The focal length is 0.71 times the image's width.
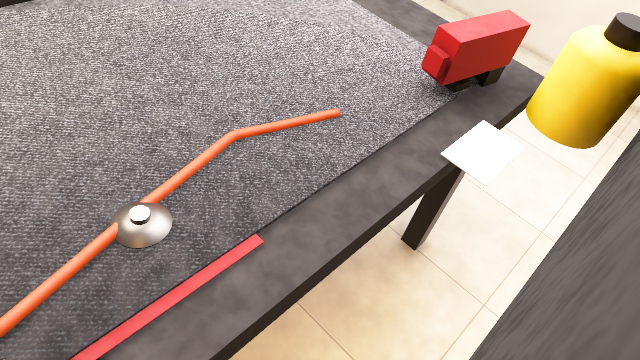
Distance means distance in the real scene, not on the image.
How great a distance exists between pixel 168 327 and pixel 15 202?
310mm

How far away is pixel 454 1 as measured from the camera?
10.435 feet

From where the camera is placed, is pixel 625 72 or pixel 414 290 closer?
pixel 625 72

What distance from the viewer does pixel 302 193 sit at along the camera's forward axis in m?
0.796

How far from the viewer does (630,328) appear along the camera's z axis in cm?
20.4

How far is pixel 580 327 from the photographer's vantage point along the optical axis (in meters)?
0.277

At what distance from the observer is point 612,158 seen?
235.6 cm

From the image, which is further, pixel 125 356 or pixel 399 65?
pixel 399 65

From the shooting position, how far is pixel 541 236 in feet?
6.262

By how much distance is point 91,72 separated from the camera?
911mm

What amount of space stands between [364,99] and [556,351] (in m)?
0.776

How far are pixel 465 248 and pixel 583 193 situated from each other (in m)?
0.764

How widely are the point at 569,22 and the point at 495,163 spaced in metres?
2.312

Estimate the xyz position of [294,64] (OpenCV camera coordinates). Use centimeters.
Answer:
(-5.8, -26.3, 104.9)

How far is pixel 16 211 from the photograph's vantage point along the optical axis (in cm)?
67.8

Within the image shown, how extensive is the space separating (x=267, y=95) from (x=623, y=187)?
0.646 meters

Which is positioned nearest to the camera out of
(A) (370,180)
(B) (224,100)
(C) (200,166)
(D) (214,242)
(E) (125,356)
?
(E) (125,356)

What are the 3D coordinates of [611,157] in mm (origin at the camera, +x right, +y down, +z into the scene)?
(1493, -115, 2360)

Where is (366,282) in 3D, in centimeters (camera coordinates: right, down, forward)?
(16.3, 36.0, 161.7)

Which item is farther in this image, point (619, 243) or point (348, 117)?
point (348, 117)

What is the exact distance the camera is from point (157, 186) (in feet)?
2.468

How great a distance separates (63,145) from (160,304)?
347 millimetres

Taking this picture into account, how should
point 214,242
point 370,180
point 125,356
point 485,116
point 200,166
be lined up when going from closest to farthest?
point 125,356 → point 214,242 → point 200,166 → point 370,180 → point 485,116
